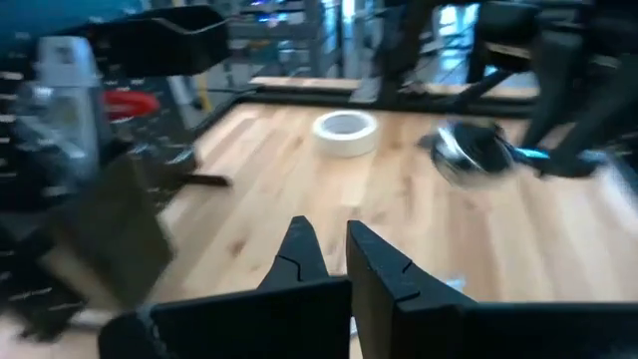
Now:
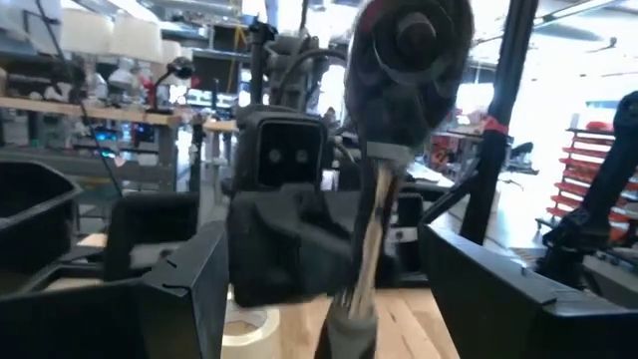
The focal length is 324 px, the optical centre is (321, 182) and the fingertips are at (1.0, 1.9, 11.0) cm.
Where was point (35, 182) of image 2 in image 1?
[200, 16]
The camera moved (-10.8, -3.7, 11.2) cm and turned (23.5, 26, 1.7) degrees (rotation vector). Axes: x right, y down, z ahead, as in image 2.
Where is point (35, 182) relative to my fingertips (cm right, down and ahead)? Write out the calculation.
Match in image 1: (200, 16)
Lens distortion: small, but the parallax is too slight for a reliable depth
Depth by eye: about 21.2 cm
Right of the camera: about -19.0 cm
Down from the camera: about 0.0 cm
Offset = (right, down, depth) - fingertips = (-19.0, 0.0, 21.2) - (1.0, 1.9, 11.0) = (-20.0, -1.9, 10.2) cm
Between the fingers? no
